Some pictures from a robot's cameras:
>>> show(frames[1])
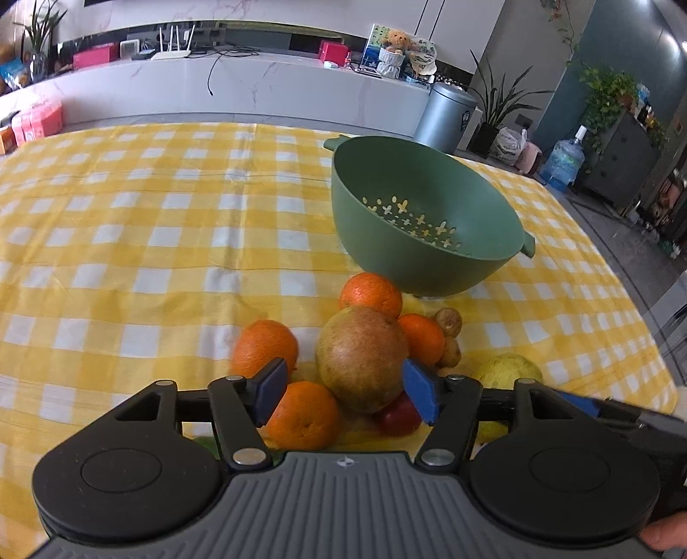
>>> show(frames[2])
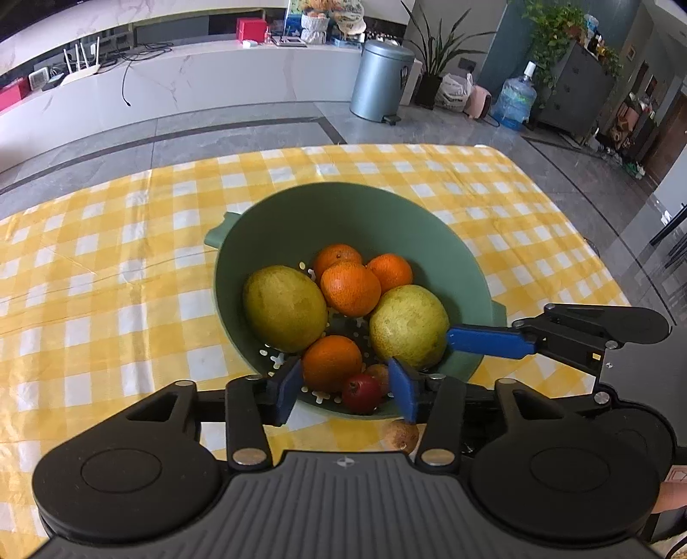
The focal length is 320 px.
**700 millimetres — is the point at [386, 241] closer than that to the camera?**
Yep.

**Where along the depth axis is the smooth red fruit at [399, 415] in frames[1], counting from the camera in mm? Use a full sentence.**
The smooth red fruit at [399, 415] in frames[1] appears at a camera distance of 194 millimetres.

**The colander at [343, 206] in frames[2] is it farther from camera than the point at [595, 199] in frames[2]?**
Nope.

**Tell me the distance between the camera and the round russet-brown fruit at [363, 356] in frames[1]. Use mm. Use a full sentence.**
The range from the camera to the round russet-brown fruit at [363, 356] in frames[1] is 176 millimetres.

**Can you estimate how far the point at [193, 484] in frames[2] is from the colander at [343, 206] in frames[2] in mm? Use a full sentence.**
The point at [193, 484] in frames[2] lies at a distance from the colander at [343, 206] in frames[2] of about 257 millimetres.

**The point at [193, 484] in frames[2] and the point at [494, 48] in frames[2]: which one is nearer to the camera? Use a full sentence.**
Between the point at [193, 484] in frames[2] and the point at [494, 48] in frames[2], the lens is nearest to the point at [193, 484] in frames[2].

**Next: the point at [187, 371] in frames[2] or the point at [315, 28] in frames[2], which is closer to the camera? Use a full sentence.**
Looking at the point at [187, 371] in frames[2] and the point at [315, 28] in frames[2], the camera sits closer to the point at [187, 371] in frames[2].

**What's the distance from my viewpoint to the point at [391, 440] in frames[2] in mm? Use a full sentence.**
The point at [391, 440] in frames[2] sits 211 millimetres from the camera.

